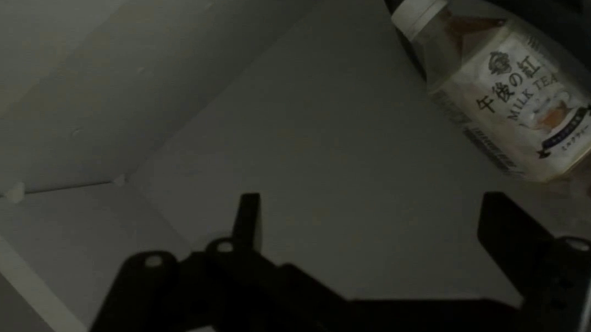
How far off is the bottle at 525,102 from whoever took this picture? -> 22.9 centimetres
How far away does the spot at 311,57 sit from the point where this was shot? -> 45.2 centimetres
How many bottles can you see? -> I can see one bottle.
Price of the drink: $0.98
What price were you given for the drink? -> $0.98
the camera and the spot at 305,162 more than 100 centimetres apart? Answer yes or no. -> no
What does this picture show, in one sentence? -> It shows a labelled milk tea bottle in a dimly lit grey box-like space, with black gripper fingers in the foreground.
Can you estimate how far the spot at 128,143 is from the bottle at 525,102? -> 32.1 centimetres
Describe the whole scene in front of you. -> I'm looking into a dim, plain grey space that resembles the inside of a box or bin, with seams where the panels meet. A plastic milk tea bottle with a white cap lies at the upper right, with something dark behind it. My black gripper fingers show along the bottom of the view.
